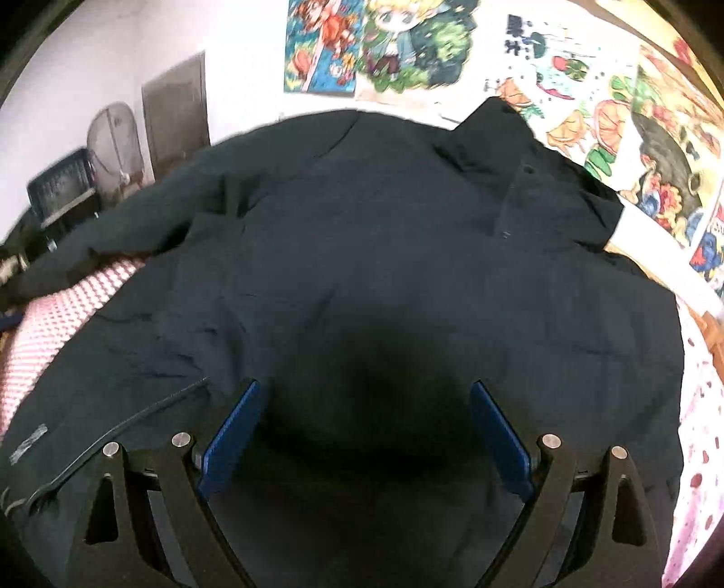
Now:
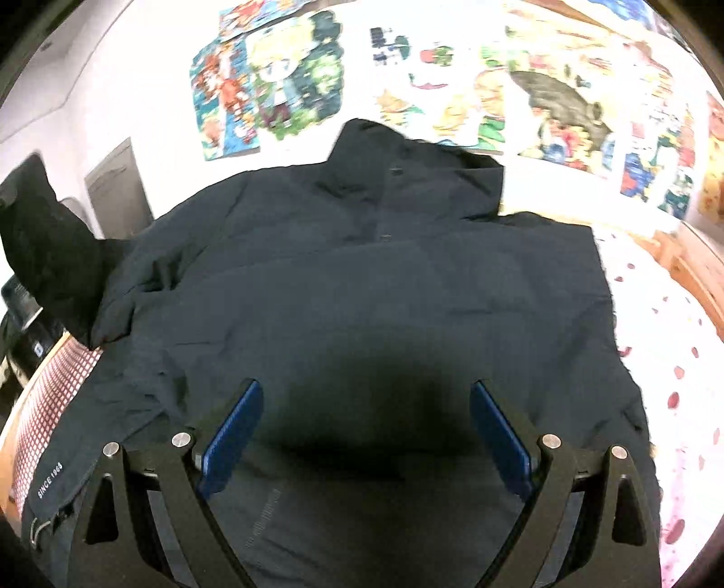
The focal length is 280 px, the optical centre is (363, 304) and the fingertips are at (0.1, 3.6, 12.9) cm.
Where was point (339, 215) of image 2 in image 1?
[461, 193]
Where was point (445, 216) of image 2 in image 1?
[561, 234]
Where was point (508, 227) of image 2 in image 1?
[613, 267]
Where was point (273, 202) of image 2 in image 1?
[385, 153]
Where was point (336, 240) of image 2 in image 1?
[454, 220]
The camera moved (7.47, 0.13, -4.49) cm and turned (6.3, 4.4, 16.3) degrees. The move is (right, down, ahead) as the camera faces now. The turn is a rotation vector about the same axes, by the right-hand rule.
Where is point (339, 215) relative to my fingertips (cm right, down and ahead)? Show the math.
In image 1: (461, 193)
Lens distortion: too large to triangulate
Estimated depth ≈ 30.9 cm
Right of the camera ≈ -2.9 cm
Down from the camera ≈ -10.2 cm
From the fingertips = (right, down, depth) − fingertips = (-2.9, -10.2, 30.9) − (0.1, 3.6, 12.9) = (-3.0, -13.8, 18.0) cm
Would closing now pinch that exact spot? no
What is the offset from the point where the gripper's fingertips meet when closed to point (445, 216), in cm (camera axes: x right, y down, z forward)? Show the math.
In image 1: (561, 234)
Lens distortion: too large to triangulate
Estimated depth ≈ 30.4 cm
Right of the camera ≈ 9.5 cm
Down from the camera ≈ -10.2 cm
From the fingertips = (right, down, depth) − fingertips = (9.5, -10.2, 30.4) − (0.1, 3.6, 12.9) = (9.4, -13.8, 17.5) cm
Would closing now pinch that exact spot? no
